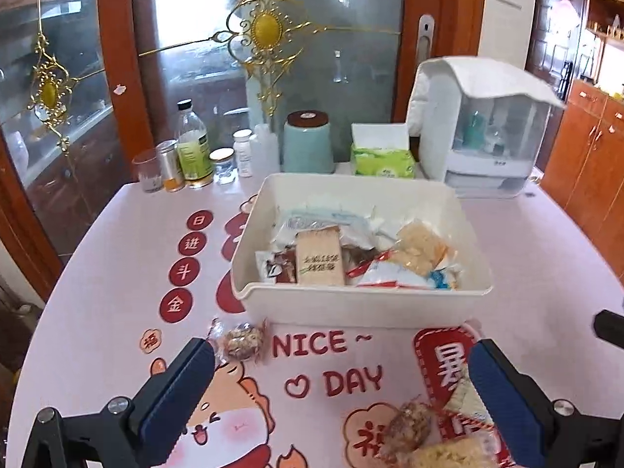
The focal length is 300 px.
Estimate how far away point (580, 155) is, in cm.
150.1
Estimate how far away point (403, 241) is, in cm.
43.5
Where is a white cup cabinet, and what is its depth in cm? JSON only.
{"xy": [488, 139], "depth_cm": 52.9}
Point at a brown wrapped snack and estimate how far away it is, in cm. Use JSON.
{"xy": [409, 424], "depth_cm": 26.8}
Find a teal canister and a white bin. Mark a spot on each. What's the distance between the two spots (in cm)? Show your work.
Teal canister: pixel (308, 144), depth ≈ 57.4 cm
White bin: pixel (365, 304), depth ≈ 33.5 cm
Gap across the image ≈ 29.1 cm
Depth gap = 57.4 - 33.5 = 23.9 cm
Distance = √(gap across the image² + depth gap²) = √(29.1² + 23.9²) = 37.7 cm
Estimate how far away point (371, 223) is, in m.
0.528
